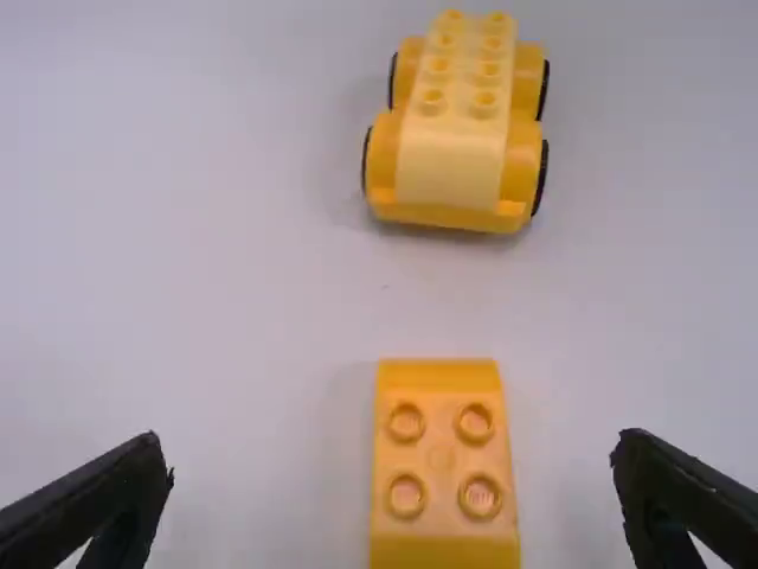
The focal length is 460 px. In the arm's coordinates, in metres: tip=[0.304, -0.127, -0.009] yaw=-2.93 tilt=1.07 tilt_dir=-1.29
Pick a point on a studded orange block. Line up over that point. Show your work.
Studded orange block: pixel (441, 455)
Spot straight below the gripper: (395, 465)
Offset right in the picture ≈ 0.010 m
Offset up in the picture ≈ 0.002 m
Picture right, in the arm's axes = (cos(yaw), sin(yaw)) = (cos(-2.93), sin(-2.93)) = (-0.978, -0.210)
Picture up, in the arm's axes = (-sin(yaw), cos(yaw)) = (0.210, -0.978)
Move = offset right · picture right + offset up · picture up = 0.010 · (-0.978, -0.210) + 0.002 · (0.210, -0.978) = (-0.009, -0.004) m
Target = tip + move = (0.304, -0.127) + (-0.009, -0.004) = (0.295, -0.131) m
Distance to move = √((-0.009)² + (-0.004)²) = 0.010 m
Lined up before moving (within 0.02 m)? 0.010 < 0.02, so yes
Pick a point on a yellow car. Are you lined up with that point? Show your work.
Yellow car: pixel (456, 147)
Spot straight below the gripper: (395, 465)
Offset right in the picture ≈ 0.021 m
Offset up in the picture ≈ 0.088 m
Picture right, in the arm's axes = (cos(yaw), sin(yaw)) = (cos(-2.93), sin(-2.93)) = (-0.978, -0.210)
Picture up, in the arm's axes = (-sin(yaw), cos(yaw)) = (0.210, -0.978)
Move = offset right · picture right + offset up · picture up = 0.021 · (-0.978, -0.210) + 0.088 · (0.210, -0.978) = (-0.002, -0.090) m
Target = tip + move = (0.304, -0.127) + (-0.002, -0.090) = (0.302, -0.217) m
Distance to move = √((-0.002)² + (-0.090)²) = 0.090 m
Lined up (within 0.02 m)? 0.090 ≥ 0.02, so no
